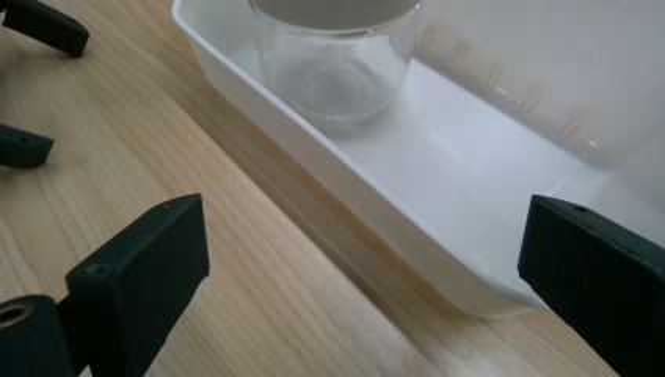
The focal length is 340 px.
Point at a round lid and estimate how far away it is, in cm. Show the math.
Location: (319, 16)
Endpoints: (267, 14), (402, 14)
Apparent size = 402 - 267 = 135 px
True size ≈ 5.3 cm
Distance from the camera = focal length × true size / apparent size = 340 × 5.3 / 135 = 13.3 cm
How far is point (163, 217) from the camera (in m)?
0.075
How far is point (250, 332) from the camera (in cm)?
14.0
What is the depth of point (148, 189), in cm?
17.8
